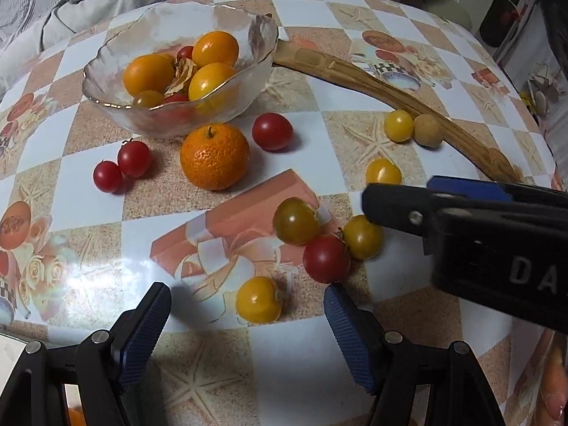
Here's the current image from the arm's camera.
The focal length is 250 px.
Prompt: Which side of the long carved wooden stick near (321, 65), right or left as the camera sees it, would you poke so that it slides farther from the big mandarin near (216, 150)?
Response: left

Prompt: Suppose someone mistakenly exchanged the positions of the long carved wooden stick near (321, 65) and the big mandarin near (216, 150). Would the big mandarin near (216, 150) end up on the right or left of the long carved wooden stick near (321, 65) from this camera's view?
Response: right

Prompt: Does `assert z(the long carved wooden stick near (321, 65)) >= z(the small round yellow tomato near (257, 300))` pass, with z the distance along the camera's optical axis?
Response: yes

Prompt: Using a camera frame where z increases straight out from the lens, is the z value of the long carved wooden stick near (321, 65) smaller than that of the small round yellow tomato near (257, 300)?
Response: no

